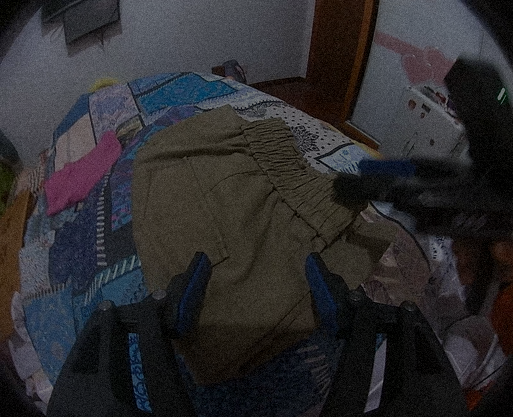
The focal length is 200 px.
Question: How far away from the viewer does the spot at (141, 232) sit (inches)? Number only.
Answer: 5.4

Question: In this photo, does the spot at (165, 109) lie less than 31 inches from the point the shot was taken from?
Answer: yes

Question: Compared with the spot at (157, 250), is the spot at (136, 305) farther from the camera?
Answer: no

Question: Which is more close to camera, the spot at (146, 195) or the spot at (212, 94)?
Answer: spot at (146, 195)

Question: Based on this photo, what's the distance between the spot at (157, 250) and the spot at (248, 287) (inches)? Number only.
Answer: 2.8

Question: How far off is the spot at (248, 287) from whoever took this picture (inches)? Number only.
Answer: 4.5

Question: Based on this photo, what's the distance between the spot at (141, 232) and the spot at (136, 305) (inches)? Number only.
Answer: 3.3

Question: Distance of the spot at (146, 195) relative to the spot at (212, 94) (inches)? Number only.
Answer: 16.8

